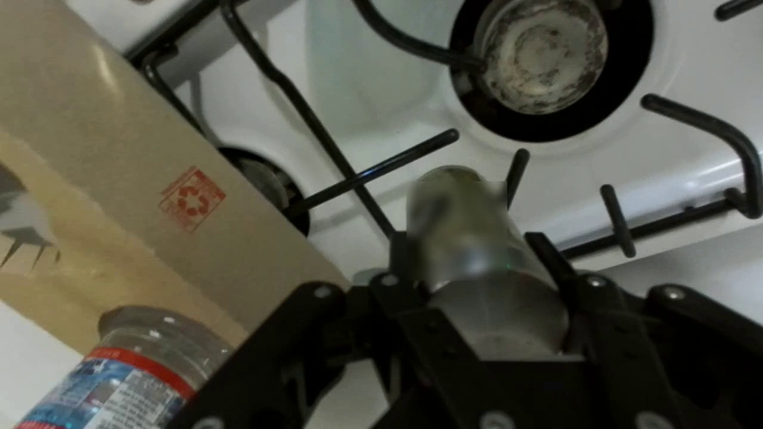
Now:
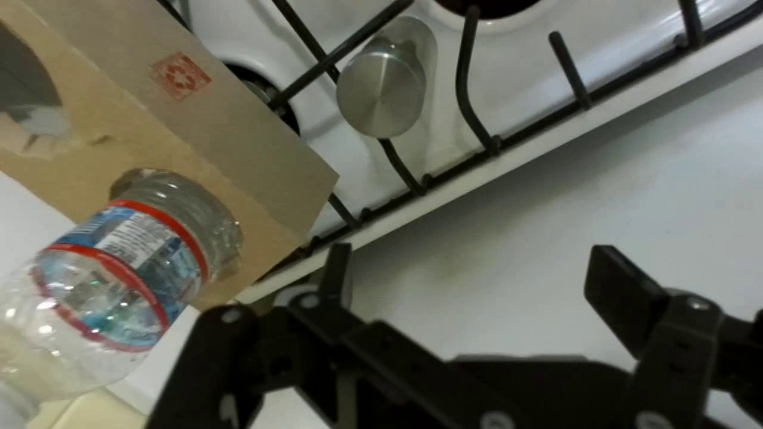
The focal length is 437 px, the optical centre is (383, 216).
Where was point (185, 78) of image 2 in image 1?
[197, 200]
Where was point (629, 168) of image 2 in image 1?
hidden
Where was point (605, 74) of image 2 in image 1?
[648, 211]
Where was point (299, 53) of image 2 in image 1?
[318, 150]
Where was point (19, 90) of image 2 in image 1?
[4, 177]
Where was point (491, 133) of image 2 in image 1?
hidden
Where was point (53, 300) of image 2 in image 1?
out of view
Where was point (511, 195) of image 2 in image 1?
hidden
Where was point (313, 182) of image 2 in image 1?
hidden
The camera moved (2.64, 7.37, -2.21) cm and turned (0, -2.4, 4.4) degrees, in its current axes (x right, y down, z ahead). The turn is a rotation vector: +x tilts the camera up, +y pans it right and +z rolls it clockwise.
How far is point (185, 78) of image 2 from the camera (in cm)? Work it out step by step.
Match in image 1: (197, 200)
Lens distortion: small
Corrected for the turn = (197, 200) rotated by (0, 2.4, -4.4) degrees = (218, 214)
Shift in y = 214 - 78 = 136 px
Pixels from centre = 214 - 216 = -2 px
Depth = (focal length * move down - pixels from centre * move ahead) / shift = (437 * 7.37 - (-2) * (-2.21)) / 136 = (3220.69 - 4.42) / 136 = 3216.27 / 136 = 23.6 cm
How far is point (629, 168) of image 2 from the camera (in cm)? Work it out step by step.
Match in image 1: hidden, so can't triangulate
Depth by eye: about 30.8 cm
